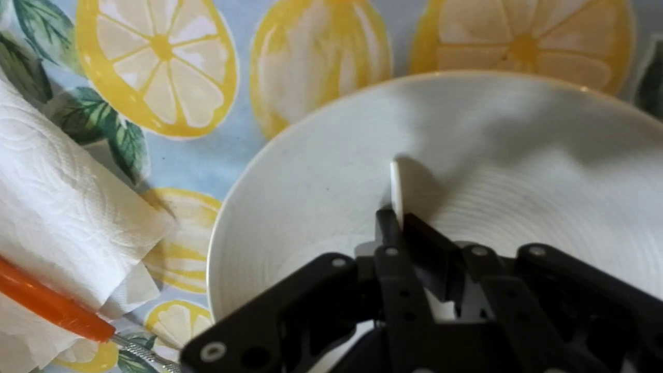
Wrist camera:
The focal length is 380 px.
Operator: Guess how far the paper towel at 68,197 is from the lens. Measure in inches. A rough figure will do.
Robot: Around 8 inches
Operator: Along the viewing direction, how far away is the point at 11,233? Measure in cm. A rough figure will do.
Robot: Around 23 centimeters
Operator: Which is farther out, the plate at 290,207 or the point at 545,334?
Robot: The plate at 290,207
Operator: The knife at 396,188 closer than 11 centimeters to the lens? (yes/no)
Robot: No
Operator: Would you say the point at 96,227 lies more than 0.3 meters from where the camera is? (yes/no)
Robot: No
